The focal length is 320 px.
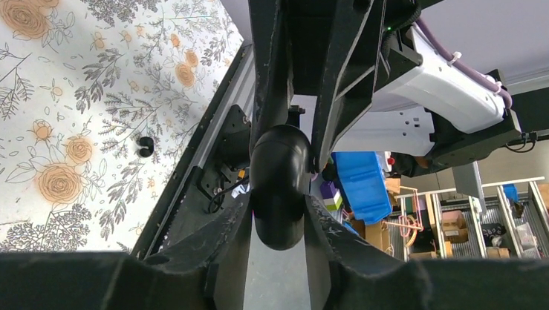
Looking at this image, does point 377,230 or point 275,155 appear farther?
point 377,230

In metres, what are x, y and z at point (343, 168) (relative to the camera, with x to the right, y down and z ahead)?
(0.197, 0.039, 0.907)

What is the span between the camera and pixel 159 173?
433 millimetres

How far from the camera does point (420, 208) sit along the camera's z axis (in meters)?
4.188

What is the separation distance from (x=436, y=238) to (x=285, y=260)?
3.790 meters

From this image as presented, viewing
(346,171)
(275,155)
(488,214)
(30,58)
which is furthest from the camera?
(488,214)

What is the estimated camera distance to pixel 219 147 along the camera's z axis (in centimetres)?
54.1

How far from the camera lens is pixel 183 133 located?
487 millimetres

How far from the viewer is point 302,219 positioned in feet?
0.471

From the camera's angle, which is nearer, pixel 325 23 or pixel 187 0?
pixel 325 23

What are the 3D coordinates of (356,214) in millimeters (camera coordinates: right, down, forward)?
(257, 188, 994)

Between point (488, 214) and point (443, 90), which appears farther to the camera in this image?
point (488, 214)

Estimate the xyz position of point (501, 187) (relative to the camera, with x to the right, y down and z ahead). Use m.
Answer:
(2.803, 0.399, 3.848)

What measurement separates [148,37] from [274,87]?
382mm

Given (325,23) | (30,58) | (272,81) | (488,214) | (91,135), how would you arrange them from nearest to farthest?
(272,81) < (325,23) < (30,58) < (91,135) < (488,214)

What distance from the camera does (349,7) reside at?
0.148 m

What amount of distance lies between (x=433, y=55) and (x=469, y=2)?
386mm

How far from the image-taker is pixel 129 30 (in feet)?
1.438

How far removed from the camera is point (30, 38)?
326 mm

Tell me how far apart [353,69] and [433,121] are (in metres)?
0.337

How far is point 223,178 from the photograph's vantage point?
53.1 centimetres

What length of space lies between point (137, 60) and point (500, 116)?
0.473m

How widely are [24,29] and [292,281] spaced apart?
1.979ft
